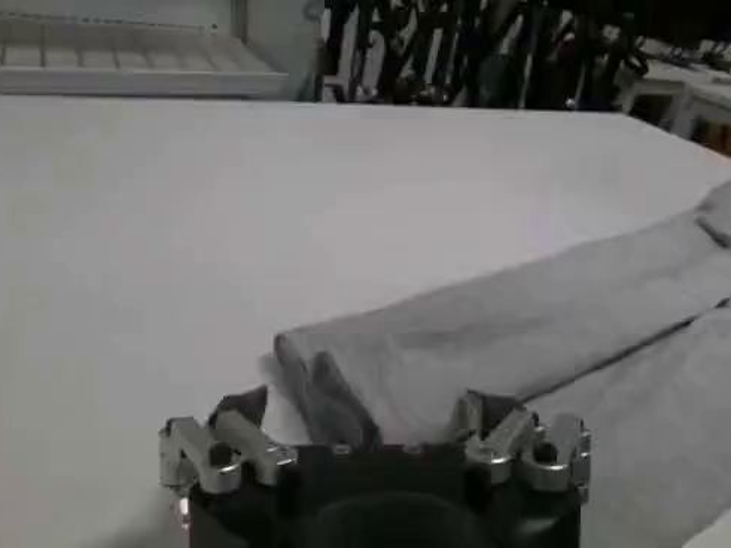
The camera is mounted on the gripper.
checking depth order, the point at x=243, y=239 or the point at x=496, y=215 nearer the camera?

the point at x=243, y=239

From this vantage point, how far off is the point at x=267, y=177? Use cm.

approximately 43.7 centimetres

Let me know the depth of the point at x=142, y=121. Use cm.

approximately 50.1 centimetres

The point at x=542, y=210 is how far from the camera? Use cm.

approximately 48.0 centimetres

Could you estimate how far the point at x=569, y=203 is from the camera? Use cm.

approximately 51.0 centimetres

The point at x=277, y=158 is how far from the camera? Use cm.

approximately 47.8 centimetres

What distance is there between the point at x=569, y=203 and the point at x=277, y=158? Use cm.

approximately 29.7 centimetres

